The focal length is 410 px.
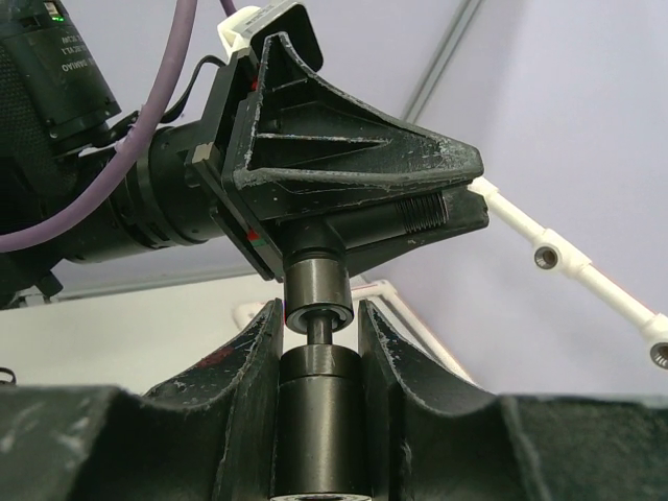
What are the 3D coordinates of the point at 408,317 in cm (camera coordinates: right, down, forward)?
(16.8, 14.3, 92.1)

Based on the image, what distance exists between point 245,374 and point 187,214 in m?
0.119

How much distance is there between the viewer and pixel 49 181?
183 mm

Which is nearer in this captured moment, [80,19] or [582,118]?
[80,19]

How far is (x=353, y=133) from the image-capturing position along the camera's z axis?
0.516ft

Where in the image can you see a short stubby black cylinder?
(318, 407)

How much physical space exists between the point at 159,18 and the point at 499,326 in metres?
0.759

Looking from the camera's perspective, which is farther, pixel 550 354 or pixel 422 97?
pixel 422 97

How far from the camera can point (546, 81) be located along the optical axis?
69.2 centimetres

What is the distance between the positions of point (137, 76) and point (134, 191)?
1.454ft

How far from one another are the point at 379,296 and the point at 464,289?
20.1 cm

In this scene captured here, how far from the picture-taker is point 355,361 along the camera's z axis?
90 mm

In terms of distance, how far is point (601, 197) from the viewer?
2.140 ft

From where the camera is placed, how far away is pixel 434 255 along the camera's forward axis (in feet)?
2.922

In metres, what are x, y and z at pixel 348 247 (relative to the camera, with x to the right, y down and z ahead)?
(0.006, -0.002, 0.160)

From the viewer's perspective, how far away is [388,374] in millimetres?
84

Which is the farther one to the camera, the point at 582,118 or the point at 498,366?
the point at 498,366

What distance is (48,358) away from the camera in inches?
21.05
